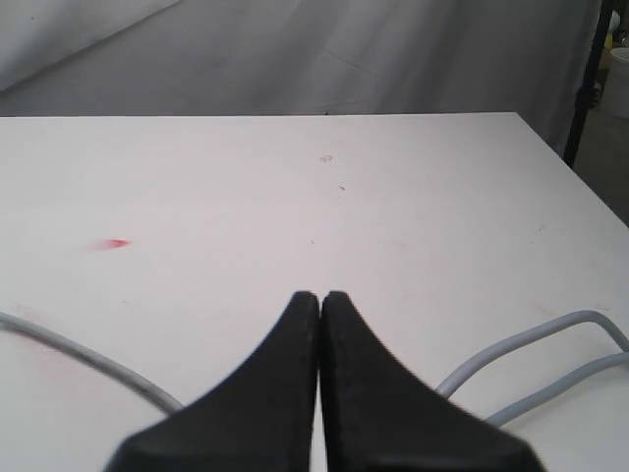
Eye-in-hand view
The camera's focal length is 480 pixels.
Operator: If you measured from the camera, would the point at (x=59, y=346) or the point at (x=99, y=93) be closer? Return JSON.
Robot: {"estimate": "point at (x=59, y=346)"}
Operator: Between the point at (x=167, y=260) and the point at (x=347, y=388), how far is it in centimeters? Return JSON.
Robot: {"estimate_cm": 37}
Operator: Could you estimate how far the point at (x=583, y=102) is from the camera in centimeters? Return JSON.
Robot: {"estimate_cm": 87}
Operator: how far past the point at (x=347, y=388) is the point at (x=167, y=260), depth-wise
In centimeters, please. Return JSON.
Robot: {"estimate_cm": 34}
